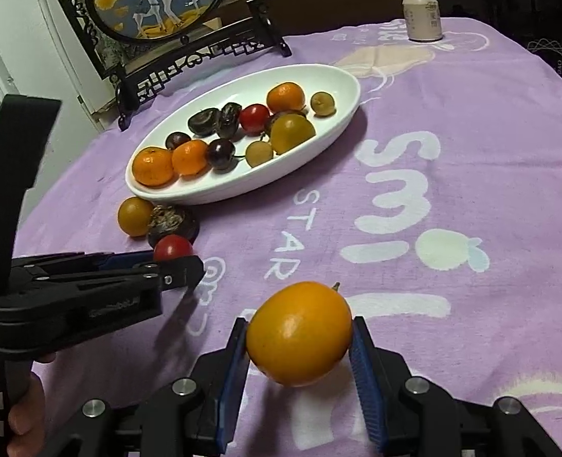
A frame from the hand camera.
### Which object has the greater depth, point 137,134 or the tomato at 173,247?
point 137,134

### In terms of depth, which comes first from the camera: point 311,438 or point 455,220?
point 311,438

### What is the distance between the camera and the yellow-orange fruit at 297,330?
97 millimetres

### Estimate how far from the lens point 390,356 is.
85 millimetres

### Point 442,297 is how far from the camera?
140 millimetres

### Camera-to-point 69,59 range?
1128 millimetres

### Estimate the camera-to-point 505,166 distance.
184 millimetres

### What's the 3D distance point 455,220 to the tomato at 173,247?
178 millimetres

